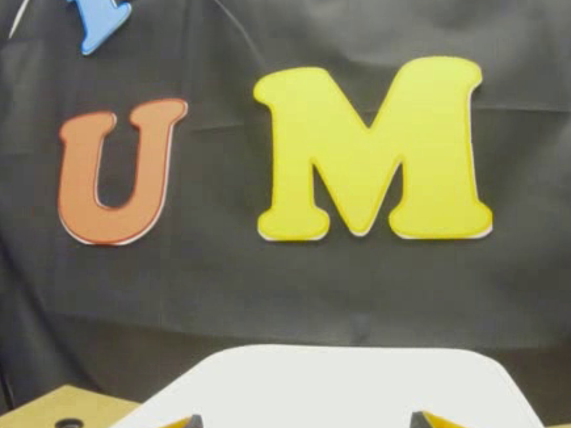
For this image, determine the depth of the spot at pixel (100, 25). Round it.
About 83 centimetres.

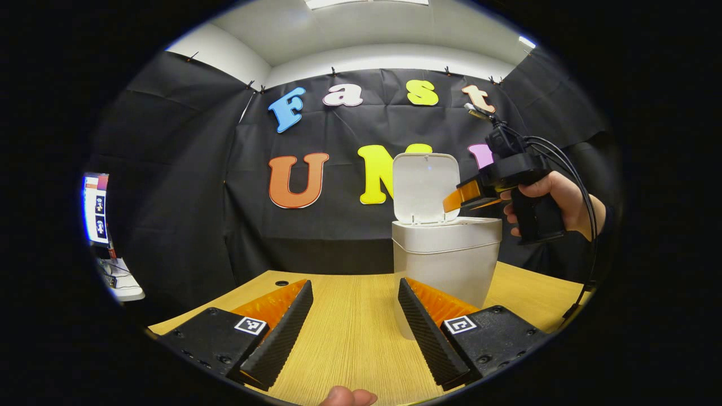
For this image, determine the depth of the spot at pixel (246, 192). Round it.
About 71 centimetres.

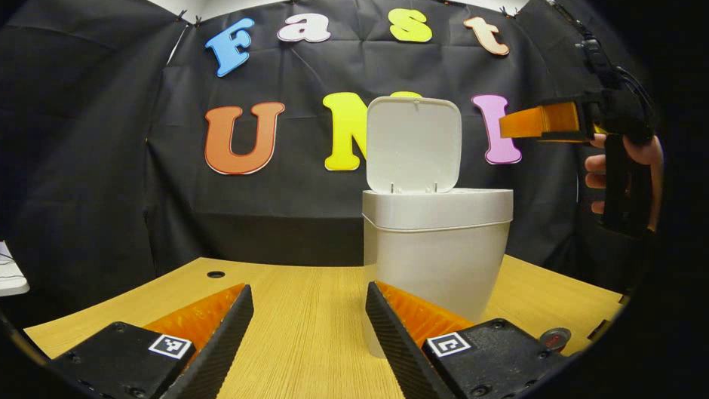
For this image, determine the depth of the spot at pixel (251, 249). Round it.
About 68 centimetres.

